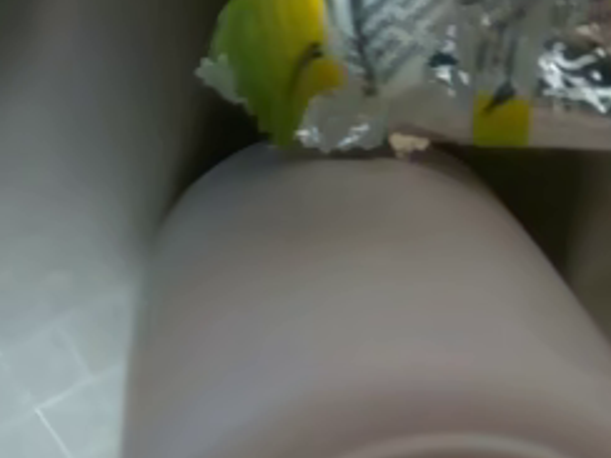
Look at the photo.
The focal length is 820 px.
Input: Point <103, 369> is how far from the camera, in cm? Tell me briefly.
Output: Point <103, 369> has a depth from the camera of 14.9 cm.
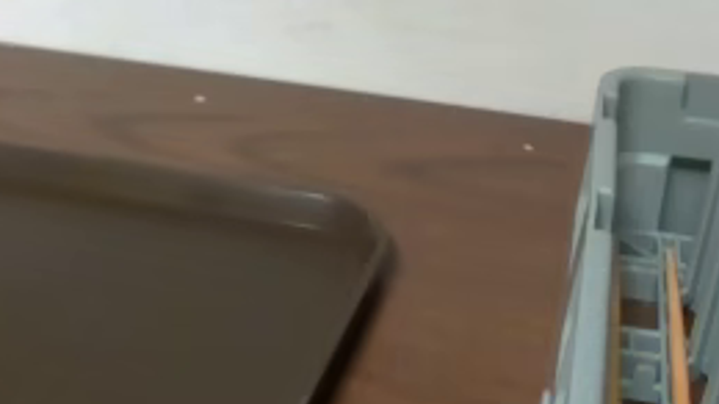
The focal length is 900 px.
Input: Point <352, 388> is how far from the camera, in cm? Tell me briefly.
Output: Point <352, 388> has a depth from the camera of 37.5 cm.
